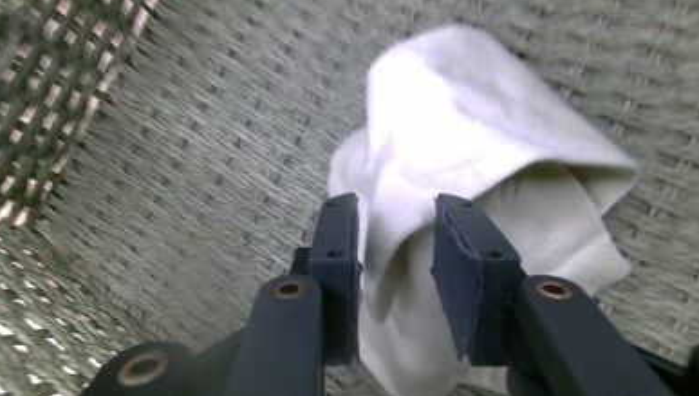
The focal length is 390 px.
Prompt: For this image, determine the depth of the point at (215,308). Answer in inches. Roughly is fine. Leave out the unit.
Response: 7

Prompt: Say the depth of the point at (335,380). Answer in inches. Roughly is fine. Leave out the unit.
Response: 7

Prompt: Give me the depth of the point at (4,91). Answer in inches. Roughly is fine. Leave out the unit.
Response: 7

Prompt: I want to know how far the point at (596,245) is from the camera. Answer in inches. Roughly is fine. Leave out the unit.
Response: 5

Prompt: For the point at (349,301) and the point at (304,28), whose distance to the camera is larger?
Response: point at (304,28)

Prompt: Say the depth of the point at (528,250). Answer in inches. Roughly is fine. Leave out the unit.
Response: 5

